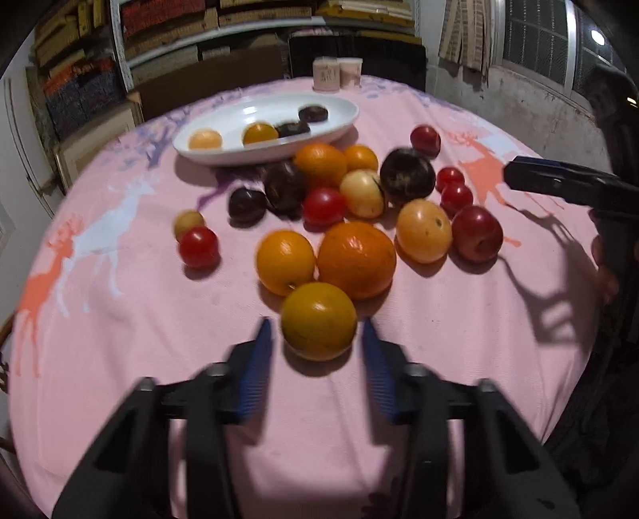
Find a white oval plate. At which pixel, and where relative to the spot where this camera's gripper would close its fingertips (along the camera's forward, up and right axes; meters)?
(344, 110), offset (0.176, 0.257, 0.041)

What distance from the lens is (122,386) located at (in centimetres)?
10.1

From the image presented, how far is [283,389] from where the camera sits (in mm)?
111

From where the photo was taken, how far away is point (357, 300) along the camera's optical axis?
14.1cm

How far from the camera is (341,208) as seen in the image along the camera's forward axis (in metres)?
0.176

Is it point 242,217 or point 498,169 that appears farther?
point 498,169

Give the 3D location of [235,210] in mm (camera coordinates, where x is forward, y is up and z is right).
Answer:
(181, 41, -63)

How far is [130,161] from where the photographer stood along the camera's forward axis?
12.70 inches

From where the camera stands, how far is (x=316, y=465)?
8.2 cm

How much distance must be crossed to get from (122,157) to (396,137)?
0.507 m

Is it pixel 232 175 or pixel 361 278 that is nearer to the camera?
pixel 361 278

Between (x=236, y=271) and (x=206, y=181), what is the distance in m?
0.142

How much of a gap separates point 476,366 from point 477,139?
14.99 inches

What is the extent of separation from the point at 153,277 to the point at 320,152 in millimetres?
164

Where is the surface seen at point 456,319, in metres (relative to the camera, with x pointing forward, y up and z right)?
(0.127, -0.033, 0.084)

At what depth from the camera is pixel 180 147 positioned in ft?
0.795

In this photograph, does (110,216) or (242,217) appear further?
(110,216)

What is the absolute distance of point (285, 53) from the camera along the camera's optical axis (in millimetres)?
1011
